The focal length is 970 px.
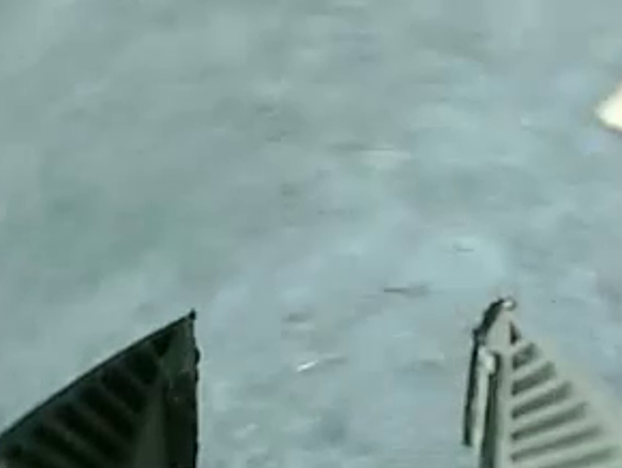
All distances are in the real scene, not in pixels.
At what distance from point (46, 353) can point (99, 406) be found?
9.8 cm

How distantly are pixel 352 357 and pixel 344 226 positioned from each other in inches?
1.15

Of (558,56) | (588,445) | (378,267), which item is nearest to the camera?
(588,445)

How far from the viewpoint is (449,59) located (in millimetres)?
173

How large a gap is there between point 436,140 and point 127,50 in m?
0.06

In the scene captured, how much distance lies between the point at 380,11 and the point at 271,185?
39 millimetres

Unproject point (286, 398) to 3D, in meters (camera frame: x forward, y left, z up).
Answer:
(0.206, 0.005, -0.035)

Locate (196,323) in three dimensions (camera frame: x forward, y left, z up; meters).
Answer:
(0.200, 0.024, -0.018)

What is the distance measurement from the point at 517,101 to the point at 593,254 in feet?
0.11

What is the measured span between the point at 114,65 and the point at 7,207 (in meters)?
0.04

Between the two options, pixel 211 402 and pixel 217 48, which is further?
pixel 211 402

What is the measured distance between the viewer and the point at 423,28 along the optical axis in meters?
0.17

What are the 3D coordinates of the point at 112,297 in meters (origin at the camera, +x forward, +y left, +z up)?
(0.199, 0.041, -0.013)

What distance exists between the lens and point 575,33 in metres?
0.17

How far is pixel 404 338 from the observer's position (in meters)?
0.20

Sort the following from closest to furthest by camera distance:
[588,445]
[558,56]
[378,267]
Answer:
[588,445] → [558,56] → [378,267]

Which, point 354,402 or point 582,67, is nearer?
point 582,67

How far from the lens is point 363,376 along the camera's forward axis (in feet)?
0.66

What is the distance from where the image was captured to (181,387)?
0.12 m

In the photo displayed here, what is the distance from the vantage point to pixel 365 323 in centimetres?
19.7

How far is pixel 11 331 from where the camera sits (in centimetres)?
20.4

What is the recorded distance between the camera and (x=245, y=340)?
0.661 ft

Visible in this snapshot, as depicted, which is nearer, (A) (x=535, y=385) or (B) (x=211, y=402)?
(A) (x=535, y=385)
